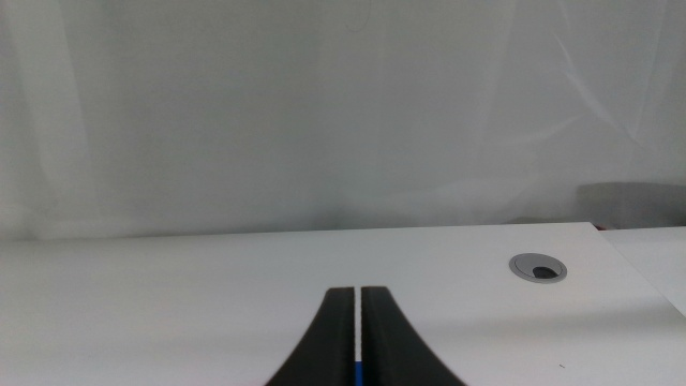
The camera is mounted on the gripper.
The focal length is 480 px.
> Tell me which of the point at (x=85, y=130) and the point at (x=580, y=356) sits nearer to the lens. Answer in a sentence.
Of the point at (x=85, y=130) and the point at (x=580, y=356), the shallower in depth is the point at (x=580, y=356).
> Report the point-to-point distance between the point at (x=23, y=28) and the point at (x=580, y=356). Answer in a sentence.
The point at (x=580, y=356) lies at a distance from the point at (x=23, y=28) of about 0.614 m.
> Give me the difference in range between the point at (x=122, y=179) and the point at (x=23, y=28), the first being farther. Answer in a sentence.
Along the optical axis, the point at (x=122, y=179) is offset behind the point at (x=23, y=28) by 0.078 m.
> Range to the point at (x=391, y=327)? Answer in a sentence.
The z-distance from the camera to the point at (x=391, y=327) is 0.094 m.
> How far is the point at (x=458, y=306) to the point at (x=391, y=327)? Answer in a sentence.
The point at (x=391, y=327) lies at a distance from the point at (x=458, y=306) of about 0.387 m.
